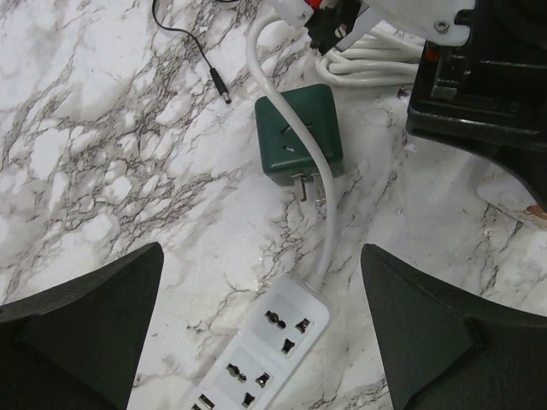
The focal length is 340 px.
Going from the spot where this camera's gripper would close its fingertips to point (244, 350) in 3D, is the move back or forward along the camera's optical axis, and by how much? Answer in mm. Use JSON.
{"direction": "forward", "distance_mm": 97}

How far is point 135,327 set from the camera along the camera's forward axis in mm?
120

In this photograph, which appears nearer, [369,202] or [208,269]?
[369,202]

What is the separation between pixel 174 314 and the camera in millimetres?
294

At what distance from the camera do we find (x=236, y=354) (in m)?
0.247

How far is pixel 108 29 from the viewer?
346 mm

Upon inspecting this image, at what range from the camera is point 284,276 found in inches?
9.82

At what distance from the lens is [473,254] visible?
250 mm

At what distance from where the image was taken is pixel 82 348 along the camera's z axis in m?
0.088

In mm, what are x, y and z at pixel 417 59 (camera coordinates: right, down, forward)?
(109, -116, 257)

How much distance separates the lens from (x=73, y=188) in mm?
332

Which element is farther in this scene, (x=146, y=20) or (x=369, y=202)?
(x=146, y=20)

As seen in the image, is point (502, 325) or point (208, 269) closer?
point (502, 325)

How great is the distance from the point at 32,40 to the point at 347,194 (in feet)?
1.256

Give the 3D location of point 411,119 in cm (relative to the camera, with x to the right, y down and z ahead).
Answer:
(5.6, -3.8, 13.9)

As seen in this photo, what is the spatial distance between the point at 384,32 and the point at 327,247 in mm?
173

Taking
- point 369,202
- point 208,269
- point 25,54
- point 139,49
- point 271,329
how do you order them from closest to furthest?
1. point 271,329
2. point 369,202
3. point 208,269
4. point 139,49
5. point 25,54

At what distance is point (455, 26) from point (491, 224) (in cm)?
17.2

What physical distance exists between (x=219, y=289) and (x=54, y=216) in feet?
0.622

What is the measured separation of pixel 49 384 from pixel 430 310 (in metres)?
0.092

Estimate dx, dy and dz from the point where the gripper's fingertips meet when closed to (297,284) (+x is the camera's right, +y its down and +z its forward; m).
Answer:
(0.022, 0.036, 0.096)

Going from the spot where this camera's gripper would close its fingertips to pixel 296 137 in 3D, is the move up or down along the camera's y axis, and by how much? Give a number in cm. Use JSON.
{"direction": "up", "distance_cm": 6.8}

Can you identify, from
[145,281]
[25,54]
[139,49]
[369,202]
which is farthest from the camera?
[25,54]

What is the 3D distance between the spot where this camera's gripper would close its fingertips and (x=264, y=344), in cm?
12.4

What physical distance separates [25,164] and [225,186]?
0.741ft

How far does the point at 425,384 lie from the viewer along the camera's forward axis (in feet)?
0.287

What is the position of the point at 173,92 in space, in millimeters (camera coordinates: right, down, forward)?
(-99, -112, 320)
